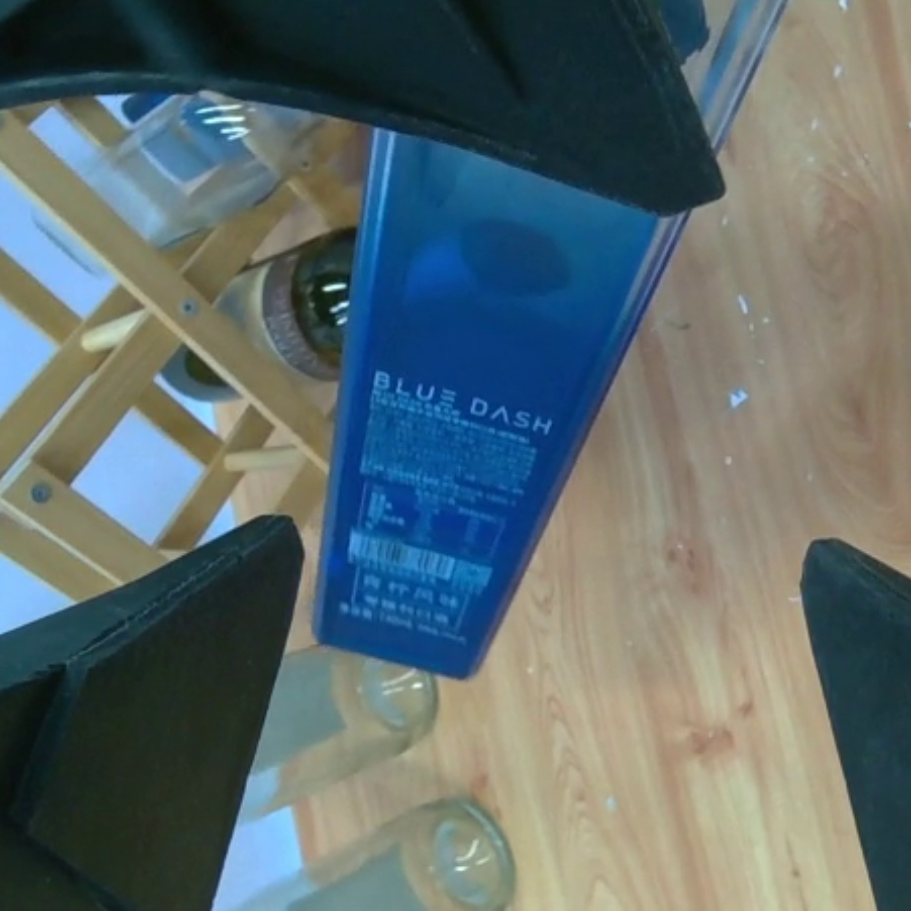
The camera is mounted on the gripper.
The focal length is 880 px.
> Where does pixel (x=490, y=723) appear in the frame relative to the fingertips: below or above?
below
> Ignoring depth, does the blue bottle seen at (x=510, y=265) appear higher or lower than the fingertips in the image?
higher
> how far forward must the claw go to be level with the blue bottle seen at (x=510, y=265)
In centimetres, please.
6 cm
